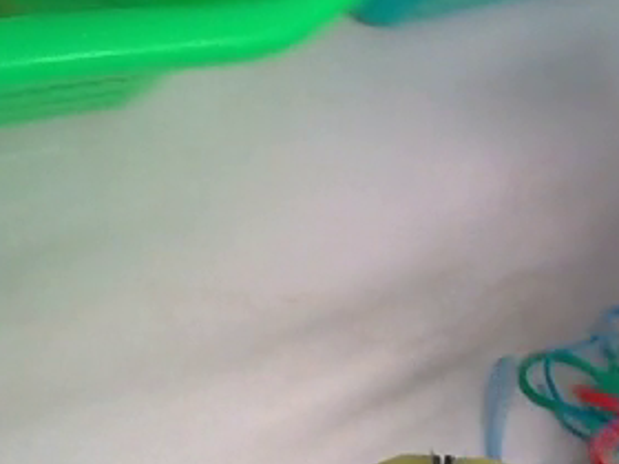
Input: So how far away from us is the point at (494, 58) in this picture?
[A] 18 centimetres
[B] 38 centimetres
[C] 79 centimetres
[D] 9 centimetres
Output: B
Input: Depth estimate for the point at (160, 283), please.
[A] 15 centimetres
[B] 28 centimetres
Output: B
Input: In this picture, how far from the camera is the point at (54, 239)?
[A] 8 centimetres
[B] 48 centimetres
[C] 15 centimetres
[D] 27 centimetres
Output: D
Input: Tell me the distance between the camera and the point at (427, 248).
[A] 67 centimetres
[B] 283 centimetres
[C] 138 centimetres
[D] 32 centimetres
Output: D
